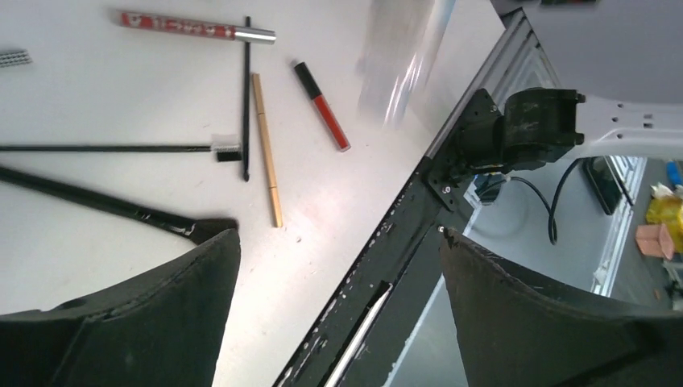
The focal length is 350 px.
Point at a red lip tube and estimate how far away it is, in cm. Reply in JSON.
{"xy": [322, 105], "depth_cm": 37.4}
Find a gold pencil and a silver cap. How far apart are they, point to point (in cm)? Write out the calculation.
Gold pencil: at (266, 149), depth ≈ 34.4 cm
Silver cap: at (255, 35), depth ≈ 33.2 cm
Offset in the image plane ≈ 10.9 cm
Depth offset = 34.4 − 33.2 = 1.2 cm
Straight-line distance = √(offset in the image plane² + depth offset²) = √(10.9² + 1.2²) = 11.0 cm
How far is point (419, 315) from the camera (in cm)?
44.1
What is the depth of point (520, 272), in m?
0.09
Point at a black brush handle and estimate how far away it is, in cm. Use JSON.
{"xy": [113, 205], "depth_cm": 26.8}
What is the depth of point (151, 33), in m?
0.30
